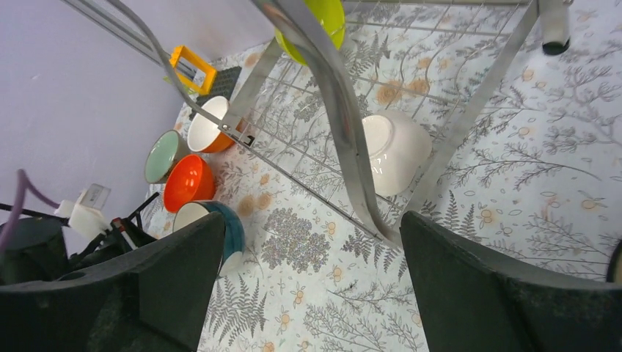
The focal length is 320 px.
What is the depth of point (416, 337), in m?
0.308
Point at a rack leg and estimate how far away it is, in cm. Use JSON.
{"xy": [556, 32], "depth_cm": 31.7}
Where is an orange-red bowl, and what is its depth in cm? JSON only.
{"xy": [195, 185], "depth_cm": 59.2}
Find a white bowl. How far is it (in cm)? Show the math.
Position in the image: (398, 138)
Edges: (393, 111), (407, 187)
Span in the image = √((407 − 393)² + (187 − 111)²) = 77 px
Actual span ≈ 7.8 cm
Distance = focal length × actual span ÷ span in the image = 320 × 7.8 ÷ 77 = 32.4 cm
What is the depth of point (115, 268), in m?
0.083
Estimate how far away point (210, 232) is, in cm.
12.9
